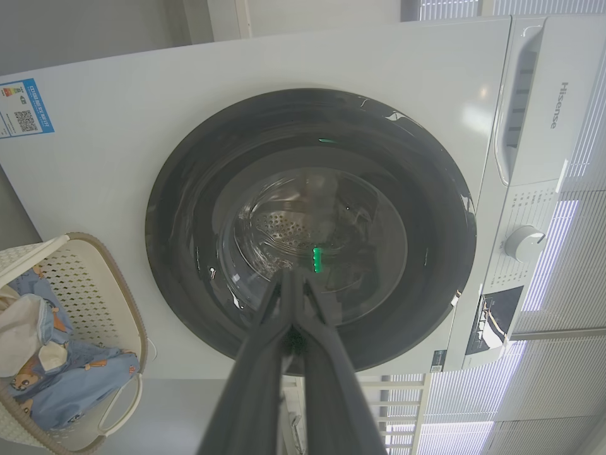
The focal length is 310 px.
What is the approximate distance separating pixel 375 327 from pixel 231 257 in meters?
0.28

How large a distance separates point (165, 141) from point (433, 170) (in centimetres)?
36.2

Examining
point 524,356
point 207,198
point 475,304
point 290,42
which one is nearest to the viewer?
point 290,42

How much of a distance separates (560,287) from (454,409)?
1.27 meters

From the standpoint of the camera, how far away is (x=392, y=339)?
539 mm

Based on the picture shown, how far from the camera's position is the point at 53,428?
16.29 inches

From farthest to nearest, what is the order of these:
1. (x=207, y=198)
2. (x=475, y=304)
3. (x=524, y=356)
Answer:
1. (x=524, y=356)
2. (x=475, y=304)
3. (x=207, y=198)

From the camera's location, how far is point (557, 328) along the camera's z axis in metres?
1.98

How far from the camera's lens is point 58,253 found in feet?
1.60

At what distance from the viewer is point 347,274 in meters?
0.56

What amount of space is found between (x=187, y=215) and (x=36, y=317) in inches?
10.15

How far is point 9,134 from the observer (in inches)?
16.98

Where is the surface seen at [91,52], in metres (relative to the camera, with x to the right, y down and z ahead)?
(-0.481, -0.399, 0.702)

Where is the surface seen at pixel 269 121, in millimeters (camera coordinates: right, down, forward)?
(-41, -130, 388)

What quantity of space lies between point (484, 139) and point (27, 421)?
2.190 feet

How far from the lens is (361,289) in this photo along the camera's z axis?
0.56 metres

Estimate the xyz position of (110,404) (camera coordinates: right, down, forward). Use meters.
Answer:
(-0.325, 0.298, 0.498)

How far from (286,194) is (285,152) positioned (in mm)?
90

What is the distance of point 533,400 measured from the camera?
2311 millimetres

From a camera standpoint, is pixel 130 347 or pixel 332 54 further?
pixel 130 347

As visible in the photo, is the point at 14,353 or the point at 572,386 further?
the point at 572,386

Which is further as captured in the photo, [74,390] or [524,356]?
[524,356]

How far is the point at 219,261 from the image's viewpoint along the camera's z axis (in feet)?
1.73
